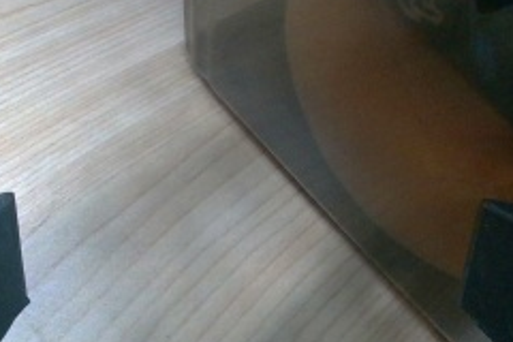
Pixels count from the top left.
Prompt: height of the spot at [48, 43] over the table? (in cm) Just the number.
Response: 0.0

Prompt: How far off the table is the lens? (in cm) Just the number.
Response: 13.7

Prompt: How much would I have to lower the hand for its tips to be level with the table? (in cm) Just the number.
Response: 3.5

